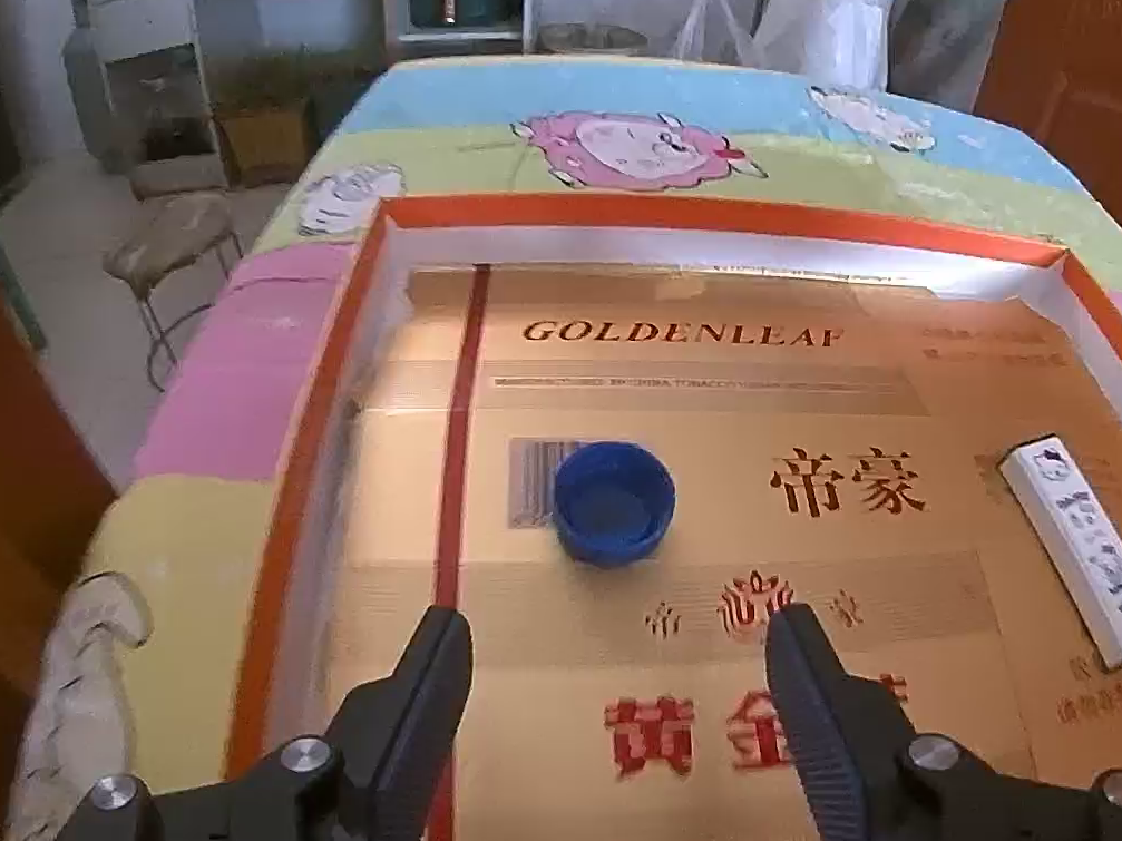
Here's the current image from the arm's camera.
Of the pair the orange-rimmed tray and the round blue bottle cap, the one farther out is the round blue bottle cap.
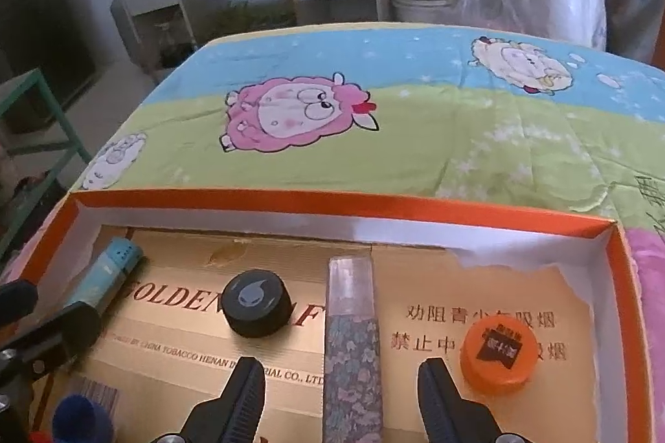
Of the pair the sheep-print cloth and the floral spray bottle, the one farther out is the sheep-print cloth.
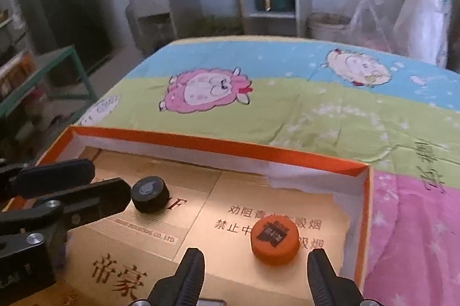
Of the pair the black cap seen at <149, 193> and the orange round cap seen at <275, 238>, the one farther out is the black cap.
